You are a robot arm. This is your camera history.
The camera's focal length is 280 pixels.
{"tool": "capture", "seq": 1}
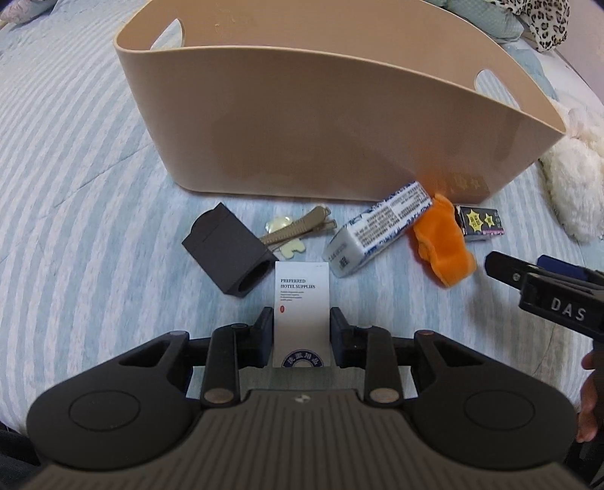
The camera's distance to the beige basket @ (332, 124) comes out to one hundred twenty millimetres.
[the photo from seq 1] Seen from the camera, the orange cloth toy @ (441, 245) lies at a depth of one hundred seventy-two millimetres.
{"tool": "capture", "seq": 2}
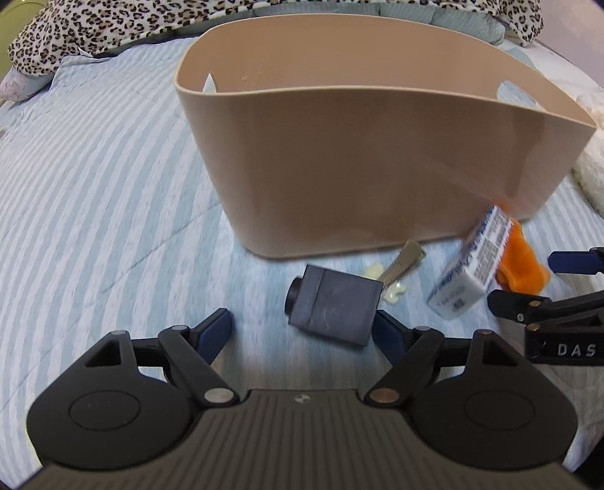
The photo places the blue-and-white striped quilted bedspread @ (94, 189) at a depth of two hundred seven millimetres.
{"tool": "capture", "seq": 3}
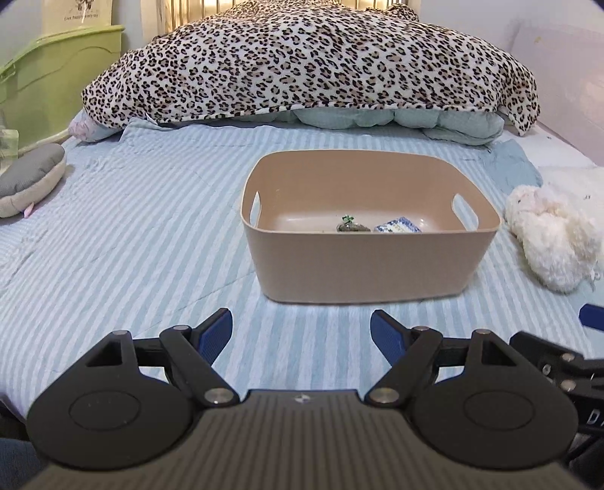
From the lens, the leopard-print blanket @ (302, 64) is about six hundred thirty-three millimetres away.
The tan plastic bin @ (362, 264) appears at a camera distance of two hundred sixty-three millimetres.
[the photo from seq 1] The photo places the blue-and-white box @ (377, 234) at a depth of one hundred forty-two millimetres.
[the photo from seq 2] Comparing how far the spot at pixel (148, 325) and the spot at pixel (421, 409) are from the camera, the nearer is the spot at pixel (421, 409).
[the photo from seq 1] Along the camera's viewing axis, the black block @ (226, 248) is one hundred thirty-nine millimetres out.
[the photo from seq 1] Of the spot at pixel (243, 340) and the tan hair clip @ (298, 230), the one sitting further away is the tan hair clip @ (298, 230).
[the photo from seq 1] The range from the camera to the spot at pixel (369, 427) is forty-nine millimetres.
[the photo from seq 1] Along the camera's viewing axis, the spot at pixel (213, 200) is one hundred eighty millimetres out.
